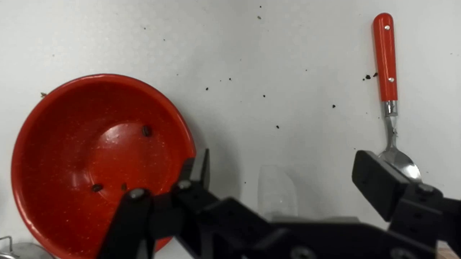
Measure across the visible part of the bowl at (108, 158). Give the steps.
Physical size ≈ 16.7 cm
Edges: (23, 220), (161, 93)
Size in the image = √((161 - 23)² + (220 - 93)²) = 188 px
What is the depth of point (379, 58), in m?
0.26
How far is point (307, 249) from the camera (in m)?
0.07
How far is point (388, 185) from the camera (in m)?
0.13
